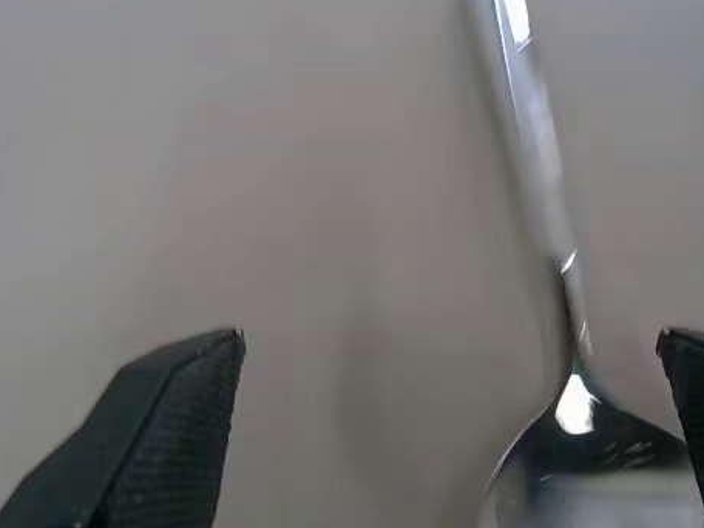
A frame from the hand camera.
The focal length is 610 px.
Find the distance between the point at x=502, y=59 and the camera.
14.1 centimeters
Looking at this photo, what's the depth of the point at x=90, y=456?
6.3 centimeters
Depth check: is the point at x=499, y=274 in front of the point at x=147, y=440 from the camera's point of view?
nope
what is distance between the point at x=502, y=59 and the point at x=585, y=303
6.2 centimeters
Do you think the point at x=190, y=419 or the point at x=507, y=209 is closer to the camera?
the point at x=190, y=419
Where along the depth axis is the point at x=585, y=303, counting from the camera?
11.2 centimeters
